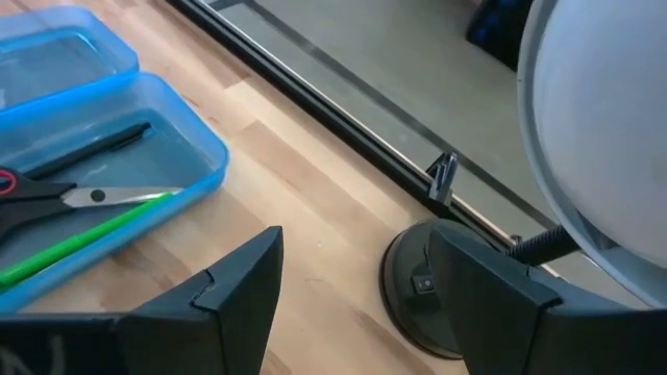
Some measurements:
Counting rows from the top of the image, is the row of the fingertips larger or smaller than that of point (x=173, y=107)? Larger.
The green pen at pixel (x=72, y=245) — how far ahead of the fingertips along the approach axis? 11.7 cm.
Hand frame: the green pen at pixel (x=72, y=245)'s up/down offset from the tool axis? Down: 7.0 cm.
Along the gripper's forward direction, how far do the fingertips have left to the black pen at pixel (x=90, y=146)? 19.5 cm.
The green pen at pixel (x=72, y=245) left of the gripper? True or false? True.
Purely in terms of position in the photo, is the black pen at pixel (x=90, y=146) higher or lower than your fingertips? Higher.
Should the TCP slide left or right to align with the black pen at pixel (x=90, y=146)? Left.
